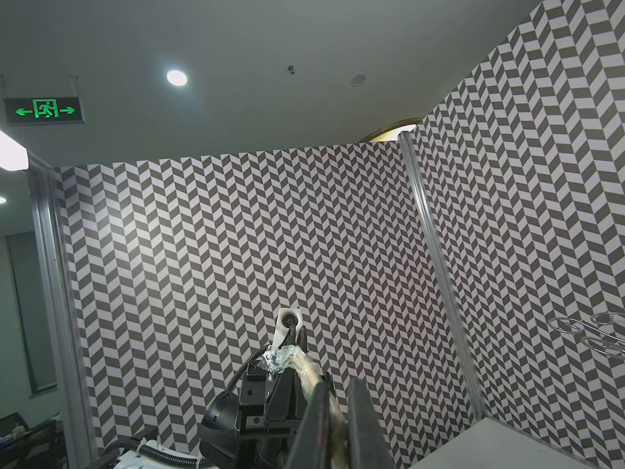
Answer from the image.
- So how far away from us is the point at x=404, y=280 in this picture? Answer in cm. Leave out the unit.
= 84.2
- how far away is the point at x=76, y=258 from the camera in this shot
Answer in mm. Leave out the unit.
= 617
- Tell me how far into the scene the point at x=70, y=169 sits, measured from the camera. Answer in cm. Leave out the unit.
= 65.2
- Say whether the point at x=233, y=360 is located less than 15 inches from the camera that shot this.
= nope
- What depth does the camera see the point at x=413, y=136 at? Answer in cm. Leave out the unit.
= 91.0
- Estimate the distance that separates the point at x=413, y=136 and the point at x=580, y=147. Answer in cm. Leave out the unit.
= 48.3
